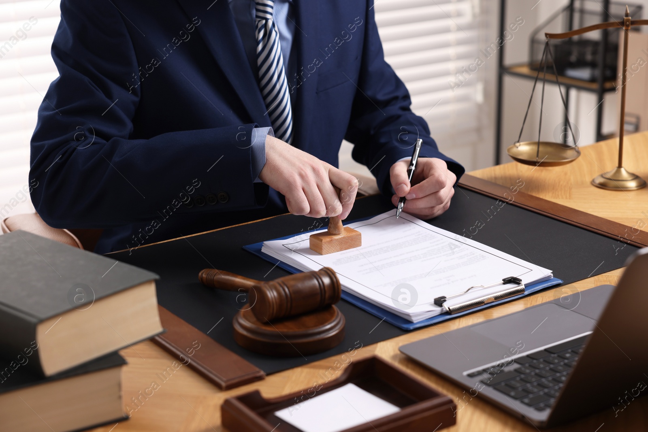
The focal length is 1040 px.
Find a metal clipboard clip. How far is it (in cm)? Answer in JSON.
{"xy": [484, 298], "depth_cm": 104.1}
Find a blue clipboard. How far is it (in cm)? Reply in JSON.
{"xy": [396, 317], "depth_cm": 102.1}
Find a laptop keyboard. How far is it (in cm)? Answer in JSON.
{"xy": [534, 373], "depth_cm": 89.6}
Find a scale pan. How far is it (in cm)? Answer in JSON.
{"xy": [544, 153], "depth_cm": 150.7}
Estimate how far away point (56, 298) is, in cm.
83.4
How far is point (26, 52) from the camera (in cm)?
207.0
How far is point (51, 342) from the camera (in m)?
0.821
